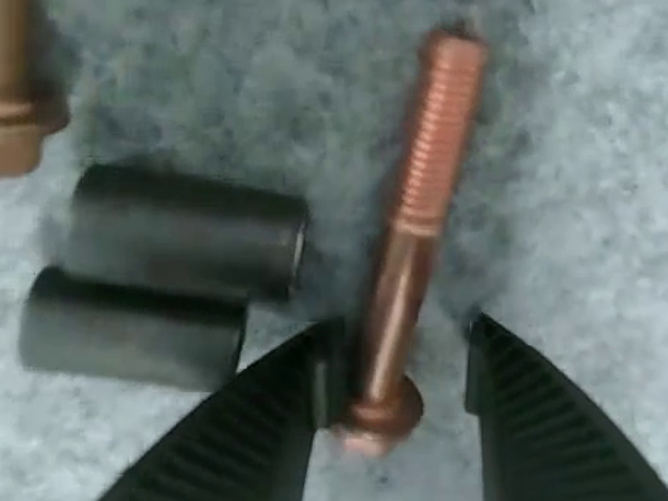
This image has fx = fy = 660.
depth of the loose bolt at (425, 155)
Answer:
about 9.9 centimetres
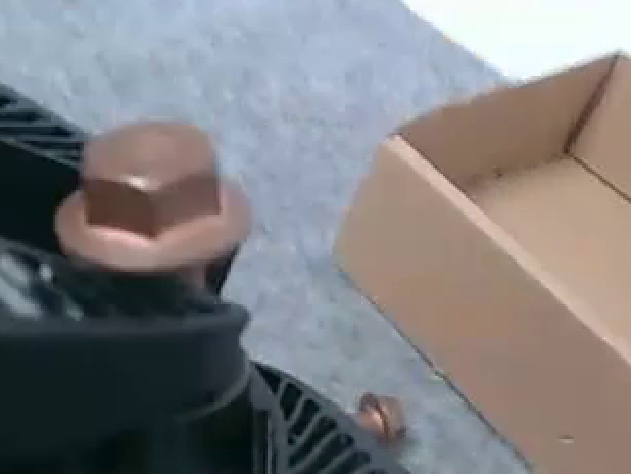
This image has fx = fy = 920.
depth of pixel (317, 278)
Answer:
about 38.1 centimetres
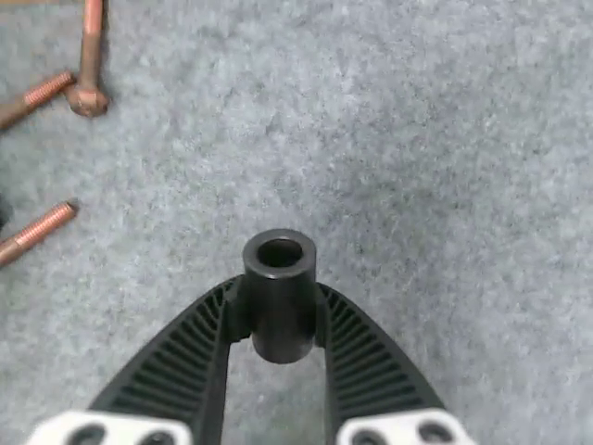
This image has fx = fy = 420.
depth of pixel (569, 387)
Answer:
about 21.0 centimetres
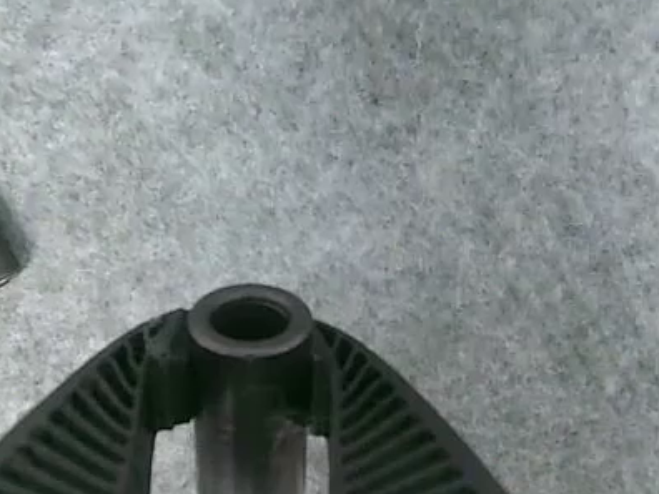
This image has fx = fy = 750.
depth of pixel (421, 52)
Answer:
about 21.0 centimetres
